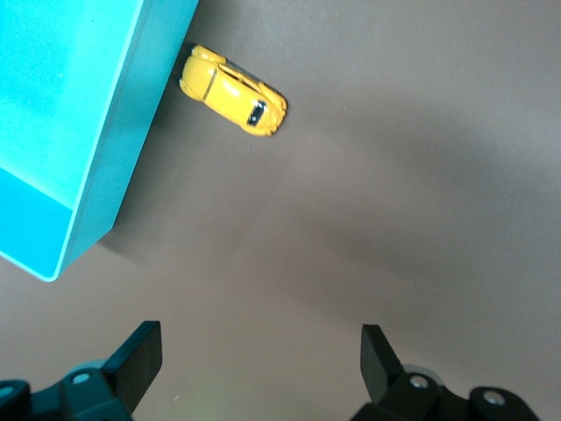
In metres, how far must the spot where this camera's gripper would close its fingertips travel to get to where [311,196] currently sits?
0.22

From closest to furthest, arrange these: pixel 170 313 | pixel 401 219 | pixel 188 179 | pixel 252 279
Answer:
pixel 401 219
pixel 188 179
pixel 252 279
pixel 170 313

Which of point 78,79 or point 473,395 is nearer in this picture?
point 473,395

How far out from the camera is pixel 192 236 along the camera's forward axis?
16.28 inches

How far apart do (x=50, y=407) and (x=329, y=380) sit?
16.40 inches

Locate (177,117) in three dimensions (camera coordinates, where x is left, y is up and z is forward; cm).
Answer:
(11.4, 10.3, 36.4)

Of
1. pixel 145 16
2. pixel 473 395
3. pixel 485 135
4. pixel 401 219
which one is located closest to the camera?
pixel 473 395

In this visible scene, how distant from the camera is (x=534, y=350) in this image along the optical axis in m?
0.39

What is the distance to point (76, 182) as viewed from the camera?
413 mm

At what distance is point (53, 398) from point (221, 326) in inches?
14.56

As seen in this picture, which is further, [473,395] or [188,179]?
[188,179]

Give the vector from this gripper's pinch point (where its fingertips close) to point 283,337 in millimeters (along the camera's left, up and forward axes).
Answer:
(-11, -99, 280)

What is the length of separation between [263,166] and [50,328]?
0.44m

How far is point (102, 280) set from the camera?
0.47 meters

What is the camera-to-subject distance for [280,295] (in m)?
0.42

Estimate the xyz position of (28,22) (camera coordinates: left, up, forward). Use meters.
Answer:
(0.265, 0.200, 0.352)

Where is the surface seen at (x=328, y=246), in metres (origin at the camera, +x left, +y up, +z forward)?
(-0.051, -0.036, 0.385)

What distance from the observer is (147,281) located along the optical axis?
0.45m

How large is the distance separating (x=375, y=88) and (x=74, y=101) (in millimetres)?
324

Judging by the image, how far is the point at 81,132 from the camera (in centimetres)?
38.8

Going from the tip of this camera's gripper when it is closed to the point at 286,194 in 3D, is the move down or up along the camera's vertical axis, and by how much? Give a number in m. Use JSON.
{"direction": "up", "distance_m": 0.084}

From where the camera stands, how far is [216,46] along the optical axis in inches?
13.01

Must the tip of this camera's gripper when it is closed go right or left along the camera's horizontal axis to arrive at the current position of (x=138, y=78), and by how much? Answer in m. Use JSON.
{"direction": "left", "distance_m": 0.114}

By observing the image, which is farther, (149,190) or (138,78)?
(149,190)

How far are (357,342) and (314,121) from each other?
276 millimetres

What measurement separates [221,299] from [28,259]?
0.21 metres

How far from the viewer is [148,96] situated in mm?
329
